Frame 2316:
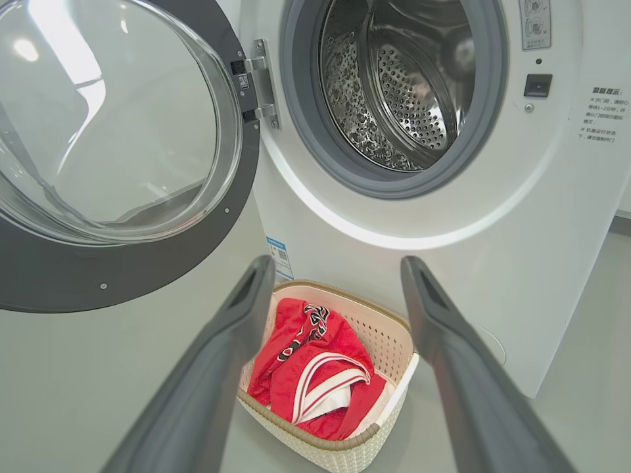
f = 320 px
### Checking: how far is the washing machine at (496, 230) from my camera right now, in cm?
41.4cm.

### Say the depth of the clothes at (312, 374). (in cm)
52.3cm.

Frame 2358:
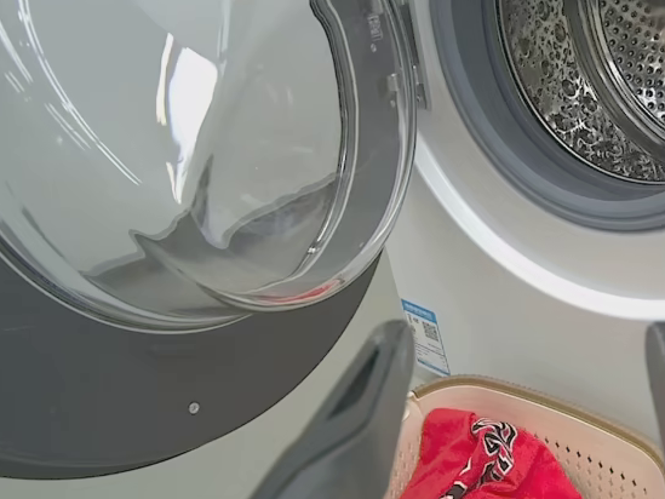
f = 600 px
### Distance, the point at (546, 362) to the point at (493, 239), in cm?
15.3cm.

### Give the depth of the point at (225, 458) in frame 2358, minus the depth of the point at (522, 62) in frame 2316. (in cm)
53.8cm.

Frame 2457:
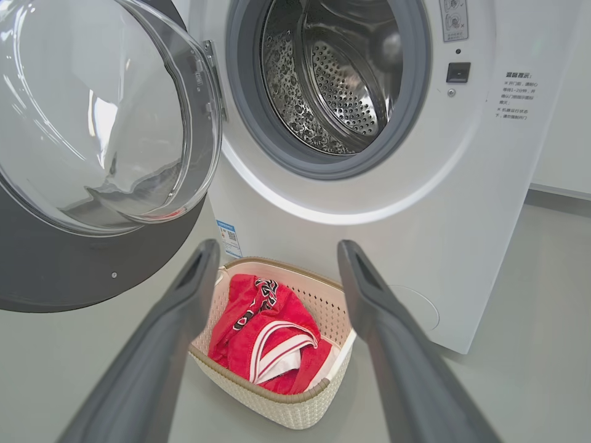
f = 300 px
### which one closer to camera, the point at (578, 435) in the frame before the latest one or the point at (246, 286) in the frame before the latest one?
The point at (246, 286) in the frame before the latest one.

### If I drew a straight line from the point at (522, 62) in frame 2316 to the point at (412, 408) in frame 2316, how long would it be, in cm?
52.6cm.

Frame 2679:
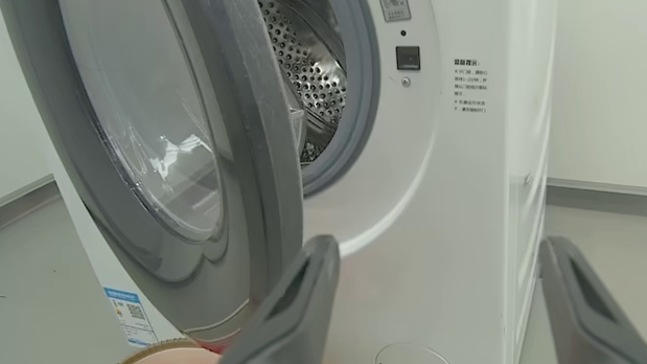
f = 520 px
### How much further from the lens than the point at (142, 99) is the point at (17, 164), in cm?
74.3cm.

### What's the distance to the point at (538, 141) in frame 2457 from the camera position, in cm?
36.1cm.

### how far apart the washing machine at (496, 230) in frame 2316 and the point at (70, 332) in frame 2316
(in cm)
98.5cm.

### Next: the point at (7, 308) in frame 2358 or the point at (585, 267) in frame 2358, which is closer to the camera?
The point at (7, 308) in frame 2358.

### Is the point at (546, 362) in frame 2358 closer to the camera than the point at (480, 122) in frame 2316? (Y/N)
N.

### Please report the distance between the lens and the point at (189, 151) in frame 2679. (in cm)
62.4cm.

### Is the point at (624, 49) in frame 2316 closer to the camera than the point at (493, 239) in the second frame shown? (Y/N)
Y.

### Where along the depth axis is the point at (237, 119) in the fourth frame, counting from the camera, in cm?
31.6cm.

